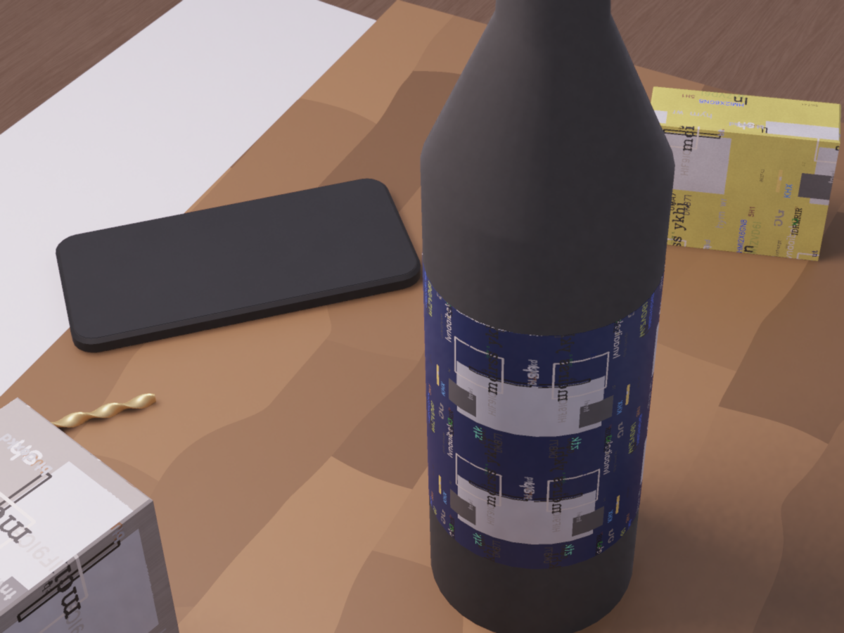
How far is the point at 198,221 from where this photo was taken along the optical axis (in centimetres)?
75.6

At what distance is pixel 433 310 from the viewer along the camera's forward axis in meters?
0.514

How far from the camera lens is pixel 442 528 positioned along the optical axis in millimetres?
582

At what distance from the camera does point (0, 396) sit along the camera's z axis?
688mm

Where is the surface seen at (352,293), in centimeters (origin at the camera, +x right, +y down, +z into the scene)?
(-3.1, -1.0, 72.3)

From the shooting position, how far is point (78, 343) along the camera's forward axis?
70.3 centimetres

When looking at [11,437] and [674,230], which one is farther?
[674,230]

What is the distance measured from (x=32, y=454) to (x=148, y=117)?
0.356 m

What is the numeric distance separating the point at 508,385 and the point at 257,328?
22.9 cm

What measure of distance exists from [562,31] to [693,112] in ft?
0.912

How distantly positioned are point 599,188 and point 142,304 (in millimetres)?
306

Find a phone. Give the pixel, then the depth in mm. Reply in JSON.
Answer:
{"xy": [233, 264], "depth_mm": 734}

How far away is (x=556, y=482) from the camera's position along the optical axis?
1.757ft

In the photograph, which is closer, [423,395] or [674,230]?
[423,395]

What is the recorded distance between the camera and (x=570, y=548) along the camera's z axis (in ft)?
1.837

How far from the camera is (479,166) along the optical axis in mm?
467

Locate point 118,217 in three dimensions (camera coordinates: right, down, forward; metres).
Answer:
(-0.142, -0.046, 0.773)

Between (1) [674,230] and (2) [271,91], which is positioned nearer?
(1) [674,230]
